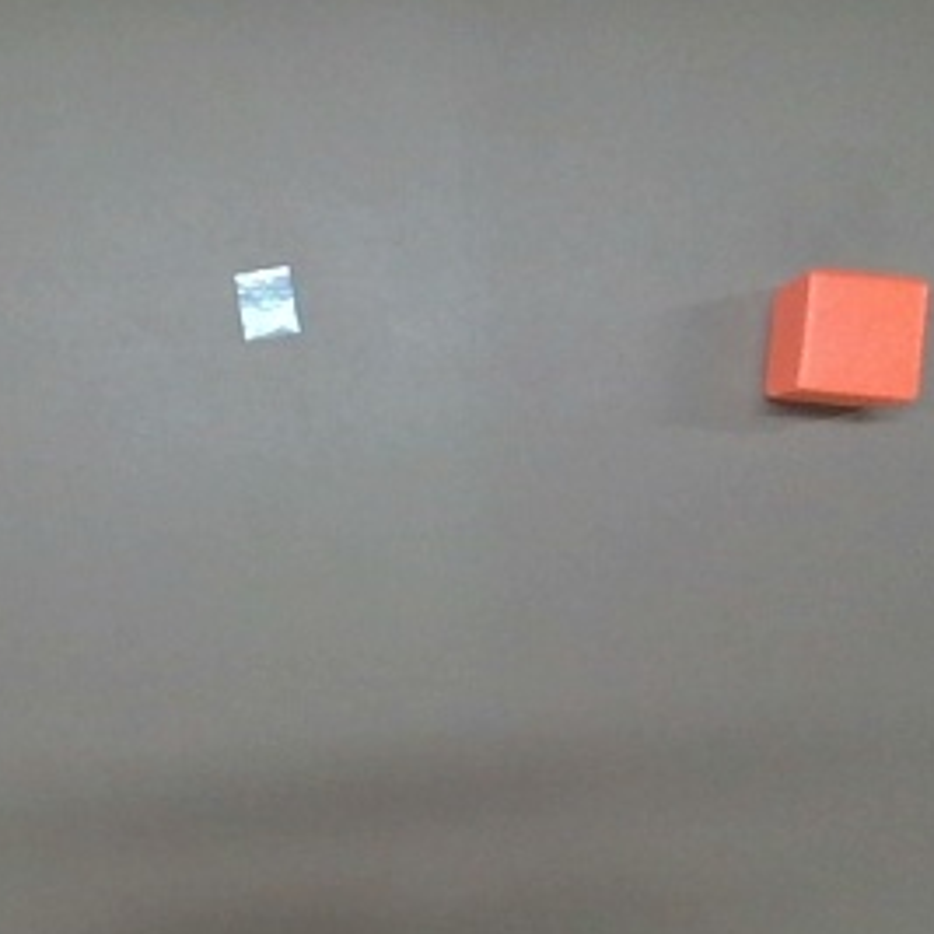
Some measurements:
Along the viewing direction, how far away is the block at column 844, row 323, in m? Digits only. 0.547
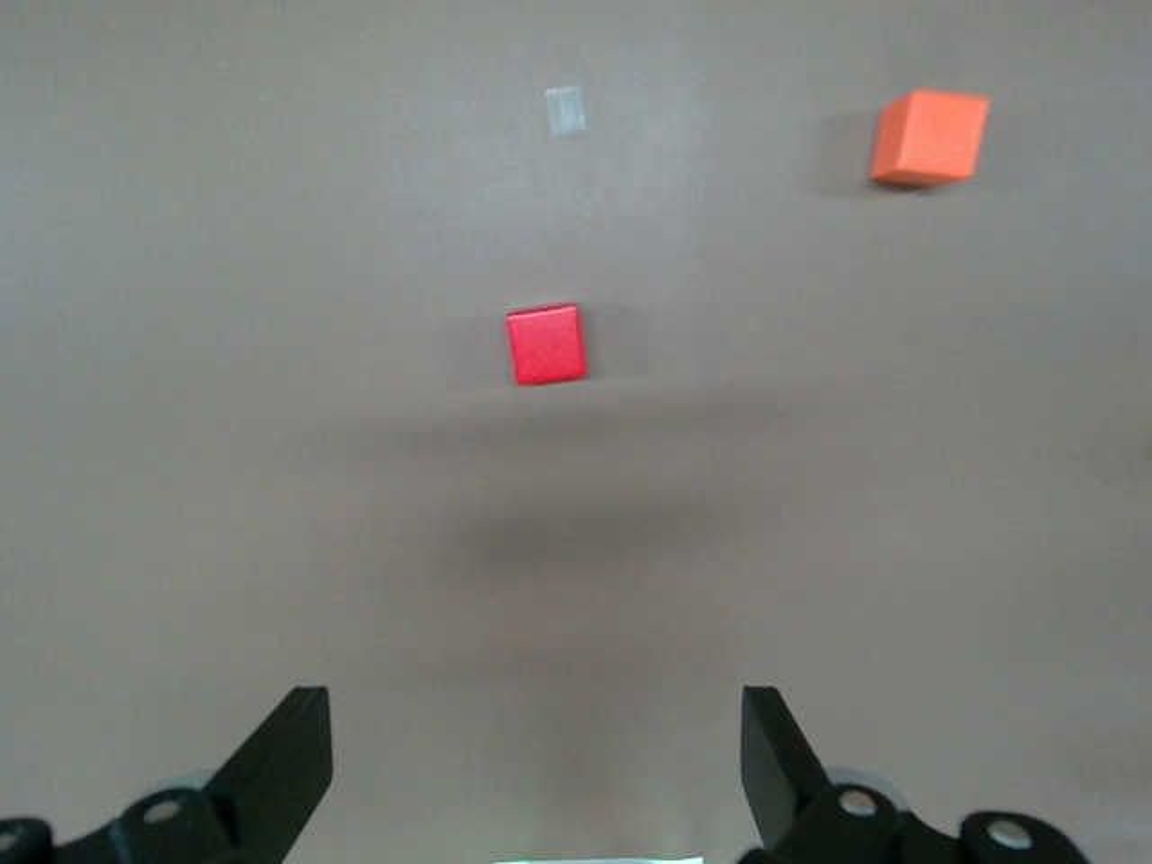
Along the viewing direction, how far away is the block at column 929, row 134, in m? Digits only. 0.445
